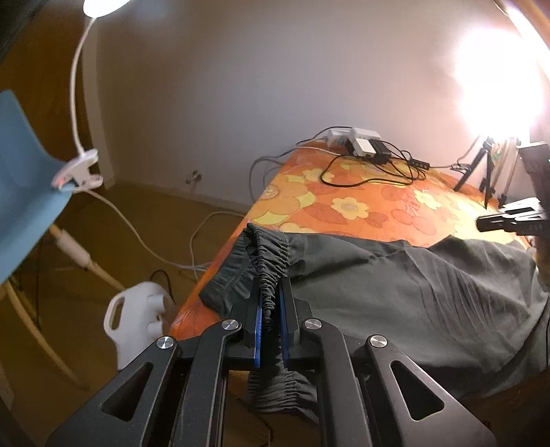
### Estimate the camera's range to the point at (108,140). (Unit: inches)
32.2 in

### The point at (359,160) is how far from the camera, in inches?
18.1 in

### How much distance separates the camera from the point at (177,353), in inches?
2.4 in

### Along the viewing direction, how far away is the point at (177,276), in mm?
574 mm

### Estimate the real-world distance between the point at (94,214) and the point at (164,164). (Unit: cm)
46.9 cm

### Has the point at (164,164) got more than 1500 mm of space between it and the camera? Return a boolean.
false

